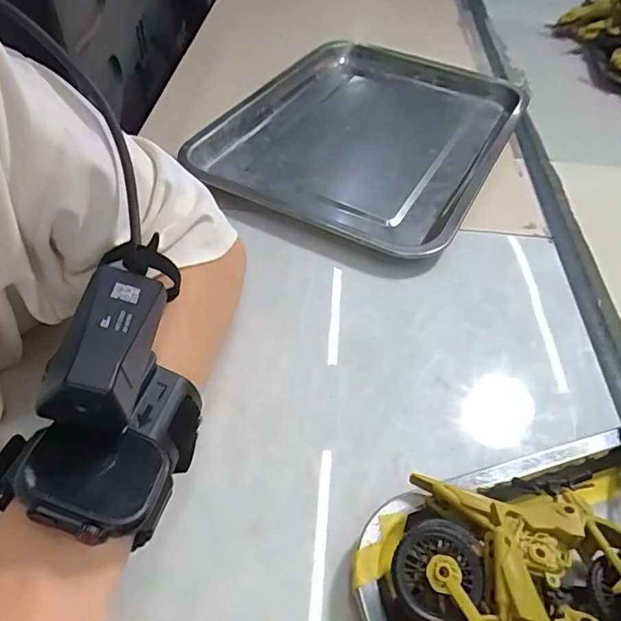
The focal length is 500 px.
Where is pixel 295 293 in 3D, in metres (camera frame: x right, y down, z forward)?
(-0.012, -0.013, 0.382)

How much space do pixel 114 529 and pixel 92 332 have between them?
0.236 feet

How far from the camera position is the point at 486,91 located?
591mm

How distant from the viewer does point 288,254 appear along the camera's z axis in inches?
15.99

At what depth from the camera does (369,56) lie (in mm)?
607

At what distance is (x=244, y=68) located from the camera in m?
1.08

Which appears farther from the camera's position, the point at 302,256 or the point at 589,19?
the point at 589,19

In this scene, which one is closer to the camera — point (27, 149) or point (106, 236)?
point (27, 149)

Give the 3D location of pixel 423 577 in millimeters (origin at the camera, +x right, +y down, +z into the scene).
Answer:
(47, 111, 210)

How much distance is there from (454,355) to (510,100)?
15.02 inches

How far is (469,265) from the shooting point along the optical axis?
1.356 feet

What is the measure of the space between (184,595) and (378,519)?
10.2cm

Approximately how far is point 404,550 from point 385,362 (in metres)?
0.14

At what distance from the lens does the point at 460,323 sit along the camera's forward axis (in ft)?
1.22

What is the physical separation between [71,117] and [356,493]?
0.24 m

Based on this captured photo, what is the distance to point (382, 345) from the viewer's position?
352mm

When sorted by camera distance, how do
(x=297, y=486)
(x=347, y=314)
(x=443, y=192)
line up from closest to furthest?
1. (x=297, y=486)
2. (x=347, y=314)
3. (x=443, y=192)

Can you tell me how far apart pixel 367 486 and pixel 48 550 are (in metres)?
0.16

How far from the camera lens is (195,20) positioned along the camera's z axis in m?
0.70

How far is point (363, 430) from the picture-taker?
30.6 cm

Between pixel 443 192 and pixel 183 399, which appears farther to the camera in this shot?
pixel 443 192

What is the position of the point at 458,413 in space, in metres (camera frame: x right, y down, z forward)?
(0.096, 0.067, 0.324)

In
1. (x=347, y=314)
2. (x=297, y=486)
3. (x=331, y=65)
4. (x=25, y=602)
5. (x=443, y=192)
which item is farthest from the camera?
(x=331, y=65)
